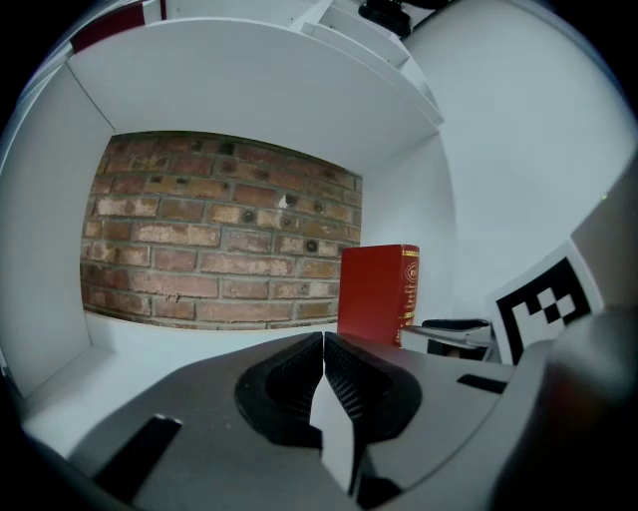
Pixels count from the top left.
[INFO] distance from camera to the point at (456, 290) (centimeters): 19
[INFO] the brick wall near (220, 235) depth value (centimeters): 31
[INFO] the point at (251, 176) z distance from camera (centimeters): 34
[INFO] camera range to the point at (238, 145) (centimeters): 31
